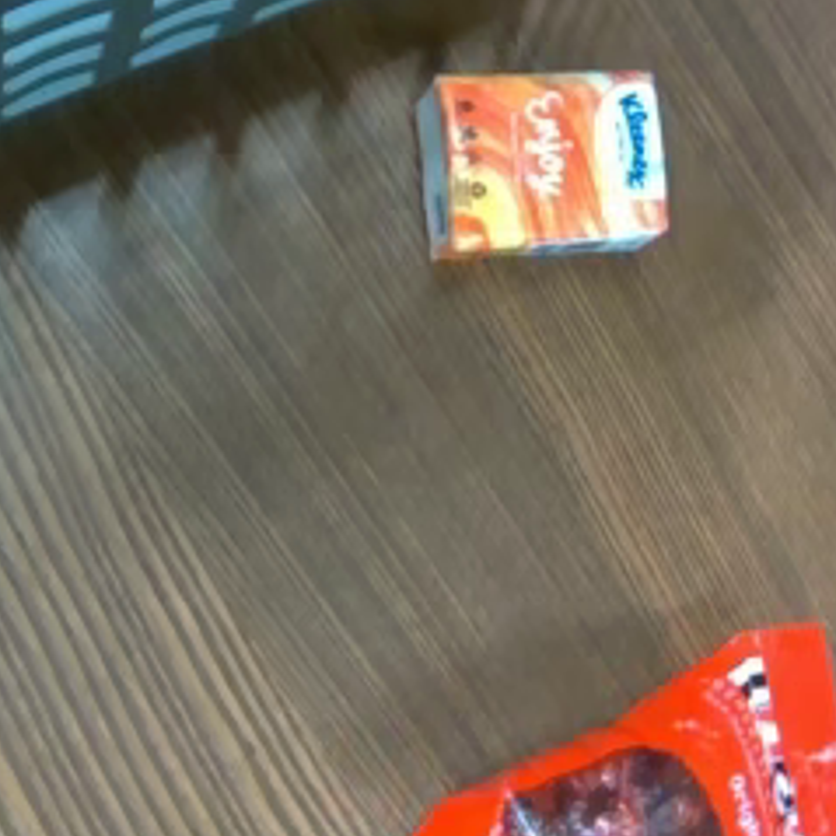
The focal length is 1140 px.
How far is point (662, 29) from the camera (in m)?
0.385
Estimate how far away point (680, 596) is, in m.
0.390
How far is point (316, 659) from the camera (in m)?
0.362
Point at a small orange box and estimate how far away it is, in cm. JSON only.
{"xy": [543, 141], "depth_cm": 34.6}
